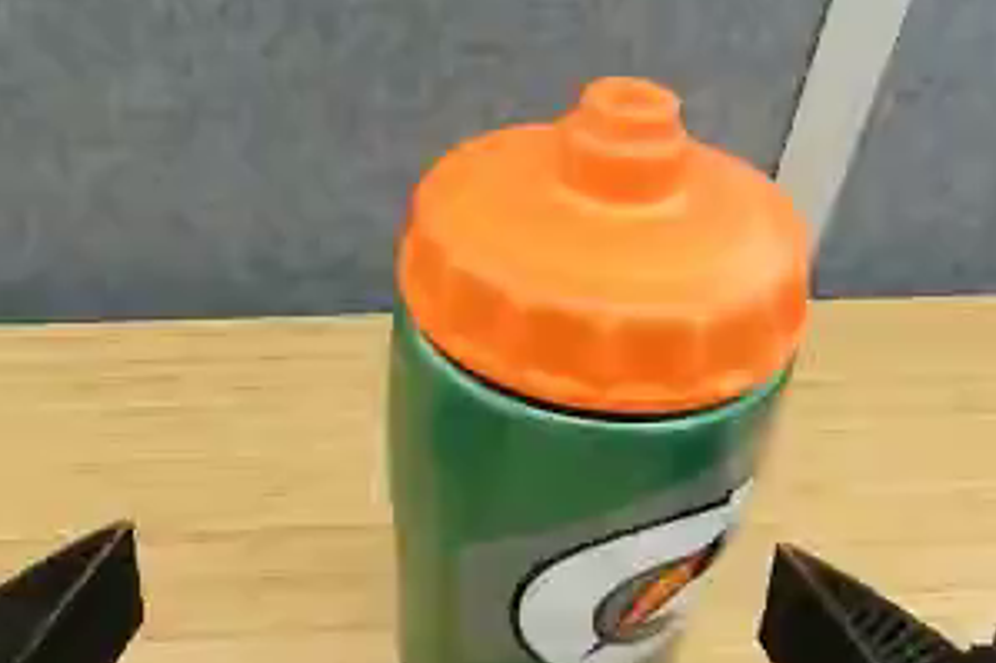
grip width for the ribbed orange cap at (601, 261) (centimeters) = 6.3
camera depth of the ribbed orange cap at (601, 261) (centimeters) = 11.6
